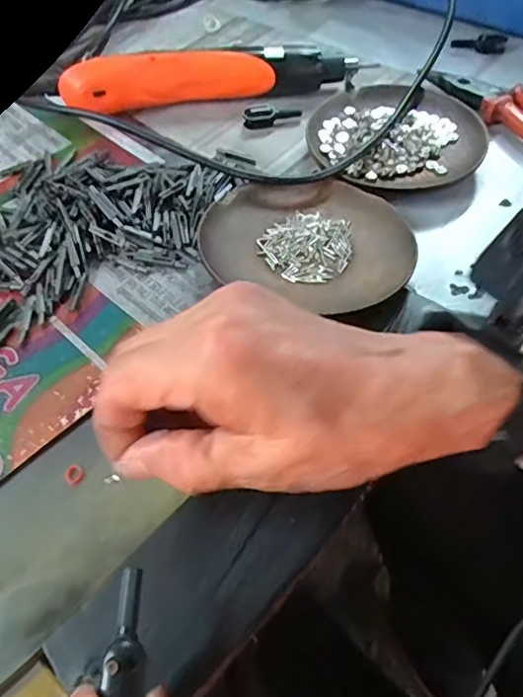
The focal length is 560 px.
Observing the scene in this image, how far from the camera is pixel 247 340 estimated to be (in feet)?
0.527

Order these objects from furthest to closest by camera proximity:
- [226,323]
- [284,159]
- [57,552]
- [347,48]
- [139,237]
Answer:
[347,48]
[284,159]
[139,237]
[57,552]
[226,323]

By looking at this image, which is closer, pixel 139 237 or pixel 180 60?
pixel 139 237

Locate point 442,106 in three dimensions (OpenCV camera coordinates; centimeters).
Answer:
(12.6, -16.8, 38.5)

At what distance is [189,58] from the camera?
1.305ft

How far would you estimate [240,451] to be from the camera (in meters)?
0.176

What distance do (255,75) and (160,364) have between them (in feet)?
1.021

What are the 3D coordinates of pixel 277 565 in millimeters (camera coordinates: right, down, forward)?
(6, 83, 213)

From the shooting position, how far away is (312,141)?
0.368m

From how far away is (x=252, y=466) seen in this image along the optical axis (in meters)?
0.175

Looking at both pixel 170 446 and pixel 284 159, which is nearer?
pixel 170 446

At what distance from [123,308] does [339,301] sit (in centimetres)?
11.5

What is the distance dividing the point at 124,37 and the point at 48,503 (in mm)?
447

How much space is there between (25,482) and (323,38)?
1.415 feet

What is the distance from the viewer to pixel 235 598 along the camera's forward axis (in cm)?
20.8

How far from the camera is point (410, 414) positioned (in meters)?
0.170

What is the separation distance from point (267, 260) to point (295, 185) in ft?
0.210

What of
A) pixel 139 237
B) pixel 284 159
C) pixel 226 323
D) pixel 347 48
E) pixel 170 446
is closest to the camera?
pixel 226 323

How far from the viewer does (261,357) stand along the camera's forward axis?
161mm

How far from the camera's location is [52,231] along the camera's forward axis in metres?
0.322

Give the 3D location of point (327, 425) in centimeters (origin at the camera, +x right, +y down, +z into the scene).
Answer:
(1.9, 2.3, 16.5)

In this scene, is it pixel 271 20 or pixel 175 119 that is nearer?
pixel 175 119

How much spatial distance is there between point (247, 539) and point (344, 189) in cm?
21.6
